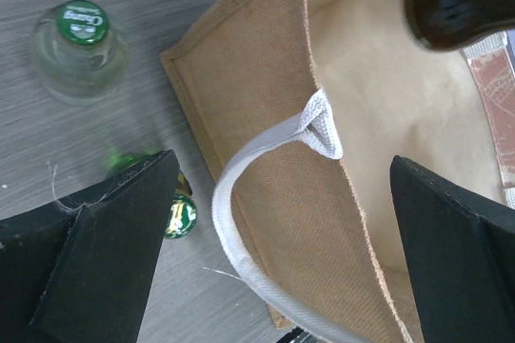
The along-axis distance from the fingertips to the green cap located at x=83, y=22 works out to 9.3 cm.
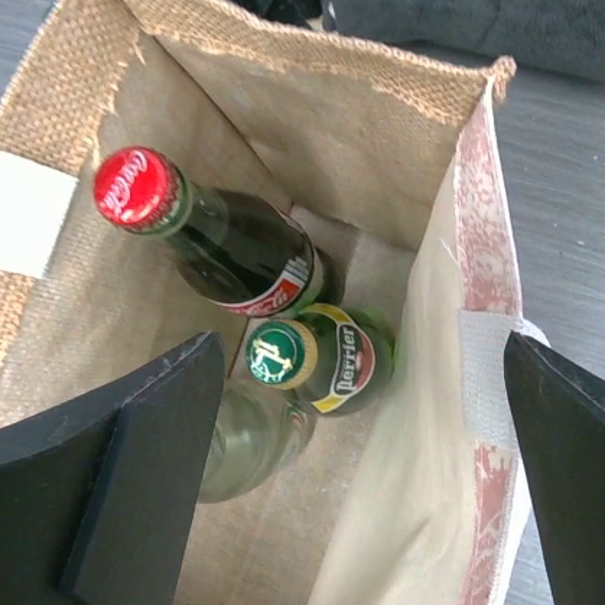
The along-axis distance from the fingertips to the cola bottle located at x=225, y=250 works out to 7.5 cm.
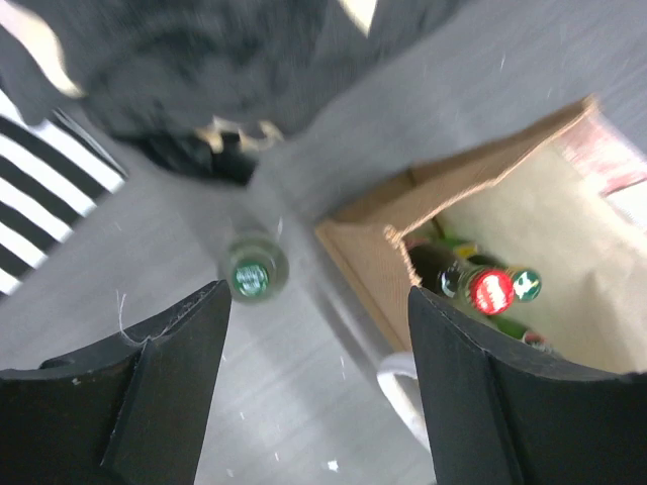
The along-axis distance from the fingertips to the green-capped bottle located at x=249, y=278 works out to 8.2 cm.
